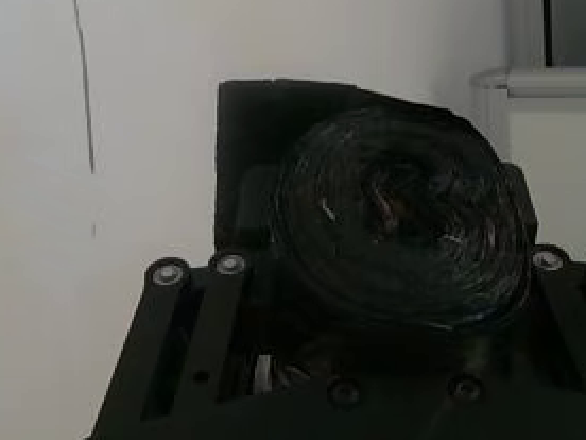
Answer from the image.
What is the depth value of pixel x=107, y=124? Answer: approx. 0.376 metres
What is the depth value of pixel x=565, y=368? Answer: approx. 0.143 metres
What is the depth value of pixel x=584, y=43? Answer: approx. 1.071 metres
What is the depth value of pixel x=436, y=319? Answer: approx. 0.145 metres
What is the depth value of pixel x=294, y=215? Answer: approx. 0.154 metres
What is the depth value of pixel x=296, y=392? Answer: approx. 0.134 metres
